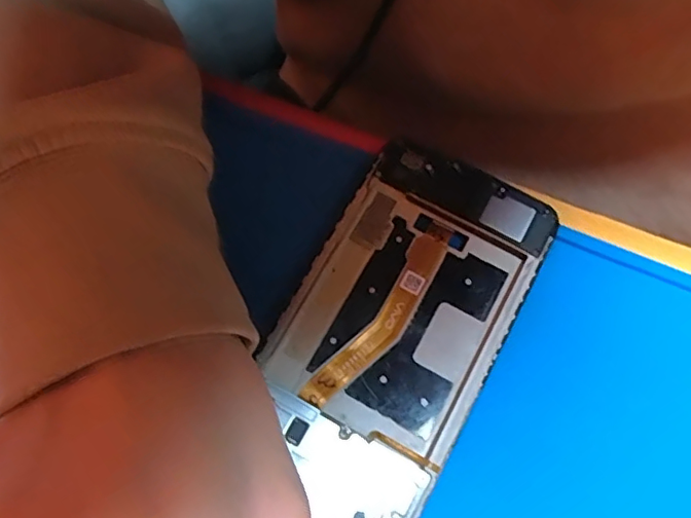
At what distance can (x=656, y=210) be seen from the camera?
0.293m

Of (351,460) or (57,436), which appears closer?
(57,436)

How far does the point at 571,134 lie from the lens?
0.313 meters

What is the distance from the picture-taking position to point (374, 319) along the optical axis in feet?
0.662

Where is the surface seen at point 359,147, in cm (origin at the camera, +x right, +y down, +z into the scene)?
(0.5, -4.4, 23.1)

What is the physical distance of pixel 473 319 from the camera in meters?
0.204

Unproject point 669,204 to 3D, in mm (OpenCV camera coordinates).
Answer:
(154, -26, 289)

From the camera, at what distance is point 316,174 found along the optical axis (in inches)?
8.89

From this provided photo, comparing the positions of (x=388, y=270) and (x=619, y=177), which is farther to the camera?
(x=619, y=177)

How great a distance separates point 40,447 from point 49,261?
60 mm

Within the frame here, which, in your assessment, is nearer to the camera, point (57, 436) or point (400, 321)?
point (57, 436)

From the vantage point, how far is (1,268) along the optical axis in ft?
0.490

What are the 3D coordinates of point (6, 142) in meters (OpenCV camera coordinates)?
(-0.092, -0.032, 0.151)

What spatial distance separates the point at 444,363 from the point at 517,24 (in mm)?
164

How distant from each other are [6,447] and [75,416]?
15 mm

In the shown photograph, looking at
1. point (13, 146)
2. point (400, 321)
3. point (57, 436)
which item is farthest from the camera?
point (400, 321)

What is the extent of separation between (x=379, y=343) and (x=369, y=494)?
0.161 feet

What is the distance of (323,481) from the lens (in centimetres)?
17.9

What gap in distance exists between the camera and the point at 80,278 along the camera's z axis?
15.4 centimetres

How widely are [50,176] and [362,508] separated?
135 mm

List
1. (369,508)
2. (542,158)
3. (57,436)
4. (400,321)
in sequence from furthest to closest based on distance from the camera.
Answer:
(542,158)
(400,321)
(369,508)
(57,436)

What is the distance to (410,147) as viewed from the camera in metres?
0.221

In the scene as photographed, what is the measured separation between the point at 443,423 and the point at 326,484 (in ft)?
0.142
